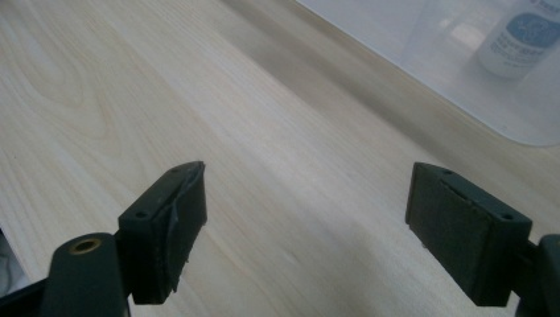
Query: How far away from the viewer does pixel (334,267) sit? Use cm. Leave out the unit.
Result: 12.8
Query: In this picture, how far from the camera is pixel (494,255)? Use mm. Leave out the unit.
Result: 66
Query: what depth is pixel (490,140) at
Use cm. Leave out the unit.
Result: 15.1
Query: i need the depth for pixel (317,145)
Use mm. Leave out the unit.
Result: 152
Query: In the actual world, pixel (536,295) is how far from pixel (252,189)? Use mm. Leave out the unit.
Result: 108
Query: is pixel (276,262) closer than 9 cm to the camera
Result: no
